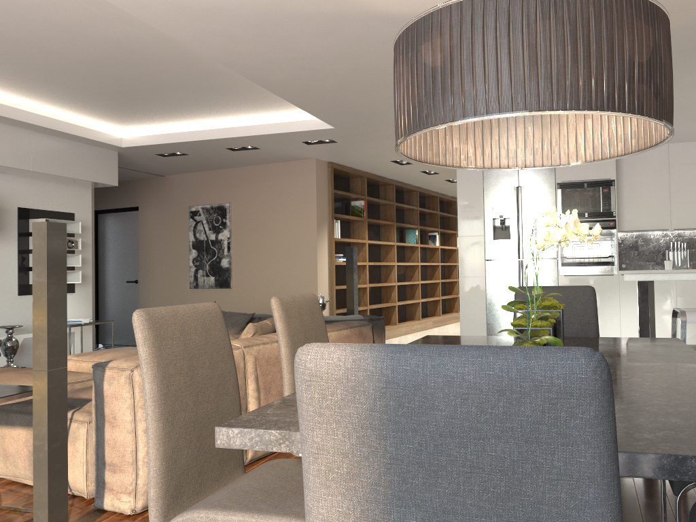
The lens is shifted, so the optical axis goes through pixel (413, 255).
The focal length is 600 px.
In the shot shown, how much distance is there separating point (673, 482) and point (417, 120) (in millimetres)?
1303

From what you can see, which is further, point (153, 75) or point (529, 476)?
point (153, 75)

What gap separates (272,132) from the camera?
621 cm

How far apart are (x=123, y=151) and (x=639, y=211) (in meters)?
6.12

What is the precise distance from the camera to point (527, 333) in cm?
177

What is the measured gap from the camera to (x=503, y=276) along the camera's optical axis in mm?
7351

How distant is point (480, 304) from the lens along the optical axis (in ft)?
24.3

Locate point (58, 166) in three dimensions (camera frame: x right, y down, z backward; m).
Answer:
(-3.66, -0.91, -6.15)

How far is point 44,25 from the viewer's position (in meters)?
3.88

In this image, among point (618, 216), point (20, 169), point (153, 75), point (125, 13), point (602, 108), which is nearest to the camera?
point (602, 108)

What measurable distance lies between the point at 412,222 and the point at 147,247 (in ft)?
13.9

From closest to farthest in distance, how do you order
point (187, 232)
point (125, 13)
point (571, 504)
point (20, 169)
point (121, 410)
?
point (571, 504)
point (121, 410)
point (125, 13)
point (20, 169)
point (187, 232)

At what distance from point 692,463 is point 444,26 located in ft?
3.68

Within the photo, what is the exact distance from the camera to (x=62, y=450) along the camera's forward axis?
237cm

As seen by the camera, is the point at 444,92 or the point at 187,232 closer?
the point at 444,92

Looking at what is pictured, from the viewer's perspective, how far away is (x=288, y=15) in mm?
3365

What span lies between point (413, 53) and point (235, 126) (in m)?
5.31

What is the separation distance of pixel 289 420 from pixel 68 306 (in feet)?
21.6

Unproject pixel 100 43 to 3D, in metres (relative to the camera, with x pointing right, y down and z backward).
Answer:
(-2.20, -1.49, -4.21)

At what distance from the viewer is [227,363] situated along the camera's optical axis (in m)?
1.80

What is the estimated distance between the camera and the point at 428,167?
332 inches

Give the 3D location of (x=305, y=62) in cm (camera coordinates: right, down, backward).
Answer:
(-75, -133, -413)

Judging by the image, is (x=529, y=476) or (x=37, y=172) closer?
(x=529, y=476)
